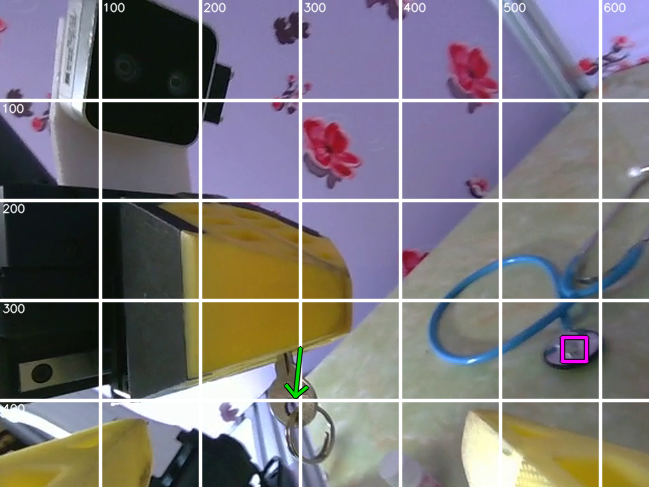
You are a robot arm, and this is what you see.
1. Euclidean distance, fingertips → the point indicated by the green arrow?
2.3 cm
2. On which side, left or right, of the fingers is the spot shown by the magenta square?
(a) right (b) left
a
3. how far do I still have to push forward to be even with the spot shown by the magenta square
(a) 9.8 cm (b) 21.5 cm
b
